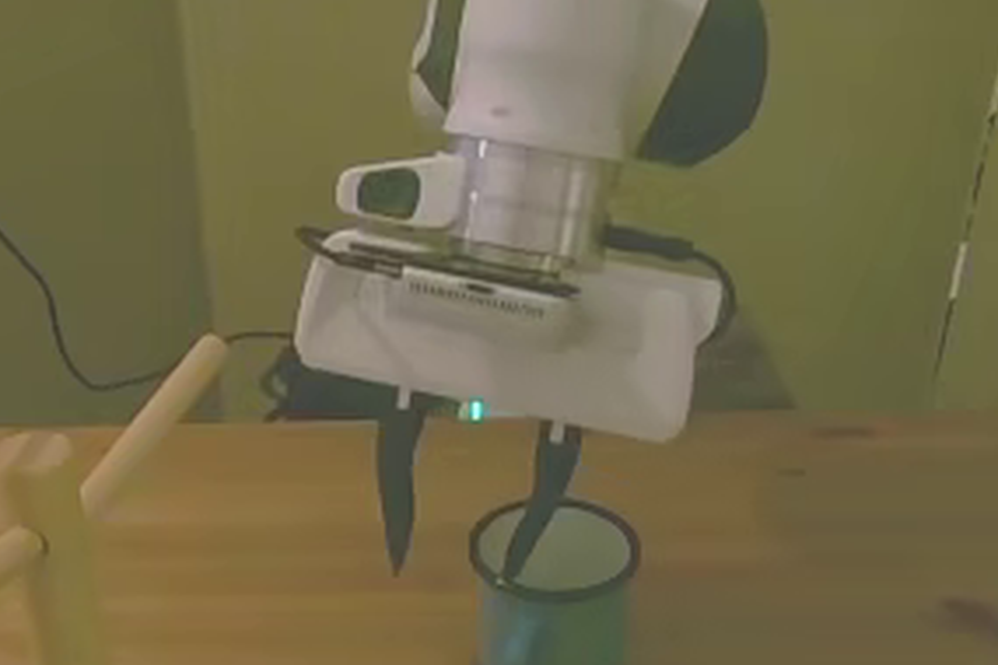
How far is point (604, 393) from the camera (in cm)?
66.0
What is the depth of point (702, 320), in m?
0.652
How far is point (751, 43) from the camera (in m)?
0.693
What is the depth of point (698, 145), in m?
0.714
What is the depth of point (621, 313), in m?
0.651
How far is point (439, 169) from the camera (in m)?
0.638
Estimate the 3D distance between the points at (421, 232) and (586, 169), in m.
0.083
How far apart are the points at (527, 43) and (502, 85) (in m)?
0.021
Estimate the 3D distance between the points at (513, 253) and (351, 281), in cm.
8.5
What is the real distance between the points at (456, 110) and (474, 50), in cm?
2.8
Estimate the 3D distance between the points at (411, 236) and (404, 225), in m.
0.013
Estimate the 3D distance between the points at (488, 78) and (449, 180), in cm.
4.8
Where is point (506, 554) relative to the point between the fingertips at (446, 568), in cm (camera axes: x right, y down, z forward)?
2.9, -0.8, -2.3
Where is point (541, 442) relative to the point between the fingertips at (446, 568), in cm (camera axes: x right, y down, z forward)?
4.4, -6.4, -4.2
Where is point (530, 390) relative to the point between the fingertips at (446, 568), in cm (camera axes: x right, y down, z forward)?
3.7, -8.9, -5.5
